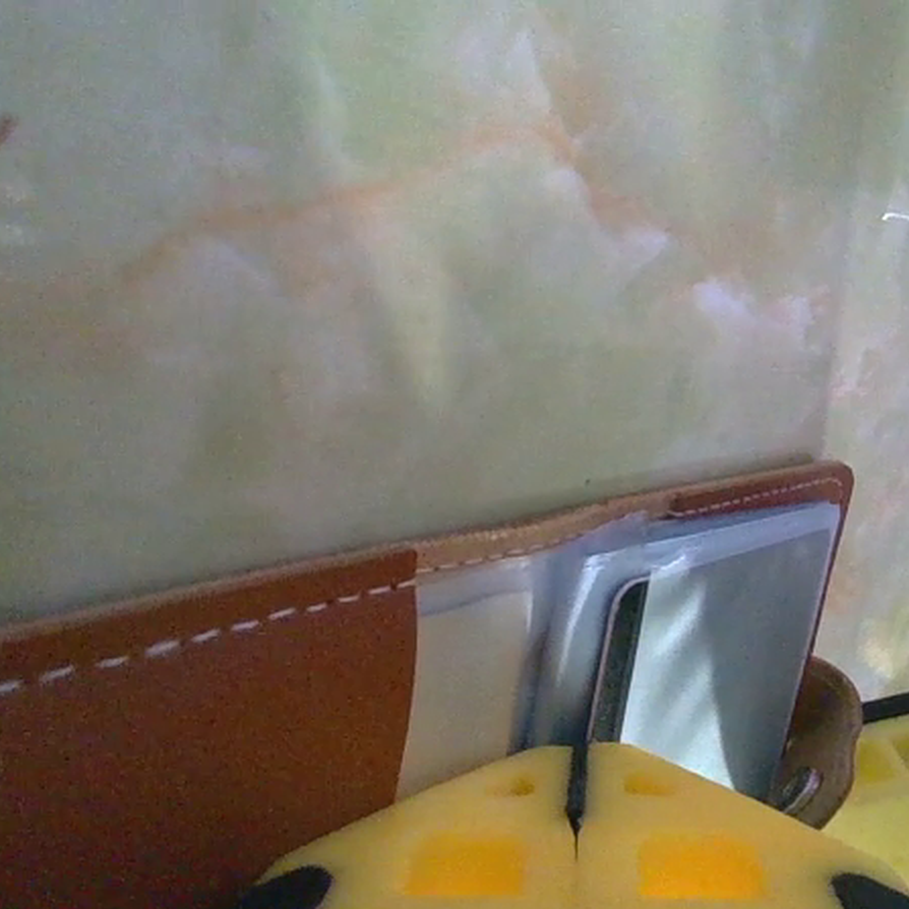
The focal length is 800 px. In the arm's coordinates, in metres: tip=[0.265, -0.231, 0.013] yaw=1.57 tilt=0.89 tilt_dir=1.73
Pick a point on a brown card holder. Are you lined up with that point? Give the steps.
Brown card holder: pixel (123, 761)
Going straight down, the gripper lands at: (576, 737)
Error right in the picture ≈ -0.046 m
Error up in the picture ≈ 0.026 m (measured in the arm's xy plane; from this camera angle, the point appears below the landing spot)
Picture right, in the arm's axes = (cos(yaw), sin(yaw)) = (cos(1.57), sin(1.57)) = (0.001, 1.000)
Picture up, in the arm's axes = (-sin(yaw), cos(yaw)) = (-1.000, 0.001)
Move = error right · picture right + error up · picture up = -0.046 · (0.001, 1.000) + 0.026 · (-1.000, 0.001) = (-0.026, -0.046) m
Goal = tip + move = (0.265, -0.231) + (-0.026, -0.046) = (0.239, -0.277) m
Distance to move = √((-0.026)² + (-0.046)²) = 0.053 m
Lined up (within 0.02 m)? 0.053 ≥ 0.02, so no
